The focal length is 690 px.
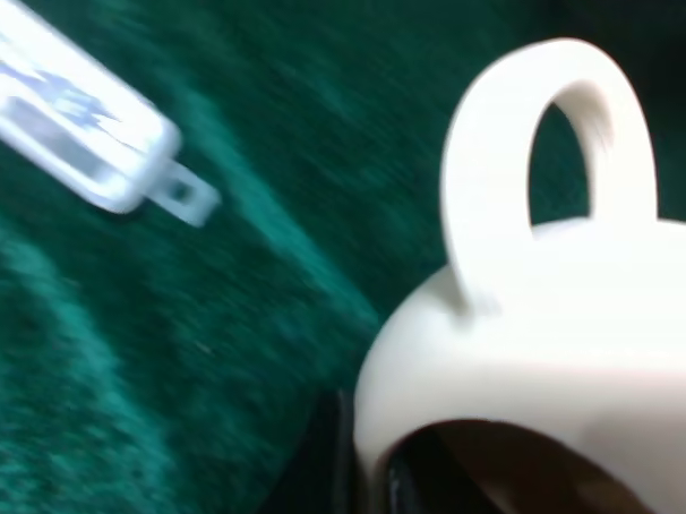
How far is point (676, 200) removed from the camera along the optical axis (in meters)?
0.263

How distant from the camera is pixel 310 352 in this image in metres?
0.256

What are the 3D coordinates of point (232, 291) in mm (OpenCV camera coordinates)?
(-40, 12, 247)

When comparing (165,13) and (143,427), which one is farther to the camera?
(143,427)

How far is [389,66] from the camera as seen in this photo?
0.237 metres

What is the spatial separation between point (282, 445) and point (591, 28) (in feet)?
0.617

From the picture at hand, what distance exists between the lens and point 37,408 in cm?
24.5

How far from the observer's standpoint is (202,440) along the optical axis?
257 millimetres

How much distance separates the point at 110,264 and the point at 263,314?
5.5 centimetres

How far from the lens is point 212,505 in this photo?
0.865 ft

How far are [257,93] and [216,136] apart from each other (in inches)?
0.79

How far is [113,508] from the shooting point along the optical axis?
0.258 m

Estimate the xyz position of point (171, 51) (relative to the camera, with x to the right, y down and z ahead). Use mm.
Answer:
(-56, -67, 227)

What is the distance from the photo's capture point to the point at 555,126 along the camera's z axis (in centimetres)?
25.0

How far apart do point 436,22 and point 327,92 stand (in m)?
0.044

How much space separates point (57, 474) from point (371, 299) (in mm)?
130

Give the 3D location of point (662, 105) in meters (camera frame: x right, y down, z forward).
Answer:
(0.116, -0.055, 0.254)

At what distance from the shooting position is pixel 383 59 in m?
0.236

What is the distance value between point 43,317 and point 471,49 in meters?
0.174
